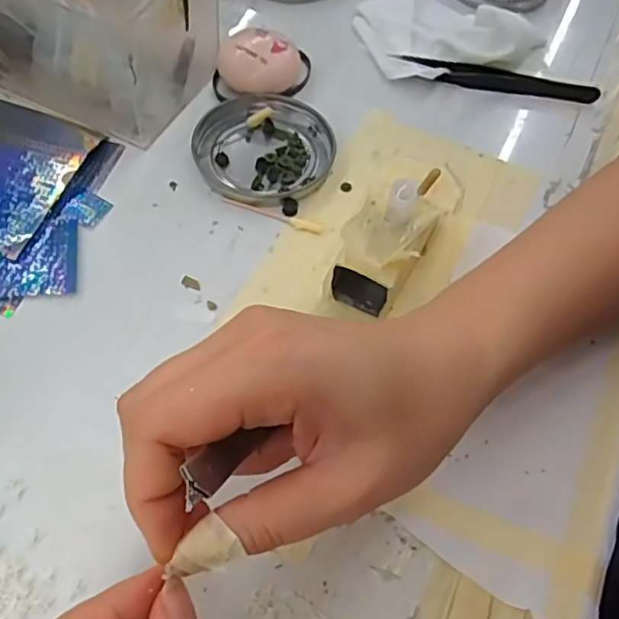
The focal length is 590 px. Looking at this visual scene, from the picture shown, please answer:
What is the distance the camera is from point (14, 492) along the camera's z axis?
236 millimetres

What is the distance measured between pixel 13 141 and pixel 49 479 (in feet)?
0.688

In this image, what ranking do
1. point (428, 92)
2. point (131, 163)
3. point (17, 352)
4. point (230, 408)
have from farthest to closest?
point (428, 92) > point (131, 163) > point (17, 352) > point (230, 408)

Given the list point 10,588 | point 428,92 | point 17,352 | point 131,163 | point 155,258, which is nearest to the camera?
point 10,588

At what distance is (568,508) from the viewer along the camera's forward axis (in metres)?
0.253

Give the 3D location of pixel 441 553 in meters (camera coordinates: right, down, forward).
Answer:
(0.055, 0.102, 0.237)

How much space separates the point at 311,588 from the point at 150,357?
0.129 meters

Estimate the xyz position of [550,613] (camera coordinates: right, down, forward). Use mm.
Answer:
(95, 121, 224)

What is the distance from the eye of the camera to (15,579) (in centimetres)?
21.5

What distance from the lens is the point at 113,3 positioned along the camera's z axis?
0.345 m

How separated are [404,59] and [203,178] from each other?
157 mm

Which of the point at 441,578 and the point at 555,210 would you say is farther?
the point at 555,210

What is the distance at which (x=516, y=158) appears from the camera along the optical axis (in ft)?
1.223

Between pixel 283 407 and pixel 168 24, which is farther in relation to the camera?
pixel 168 24

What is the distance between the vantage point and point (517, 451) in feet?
0.879

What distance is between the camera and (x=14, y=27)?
13.17 inches

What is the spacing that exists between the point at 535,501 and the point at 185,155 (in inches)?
10.23

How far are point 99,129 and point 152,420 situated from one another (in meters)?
0.255

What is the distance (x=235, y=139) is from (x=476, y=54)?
0.527ft

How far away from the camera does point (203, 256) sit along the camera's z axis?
0.315 metres

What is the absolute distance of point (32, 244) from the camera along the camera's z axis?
1.016ft

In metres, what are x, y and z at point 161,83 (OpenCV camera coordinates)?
(-0.085, -0.126, 0.357)

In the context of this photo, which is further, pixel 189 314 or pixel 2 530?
pixel 189 314
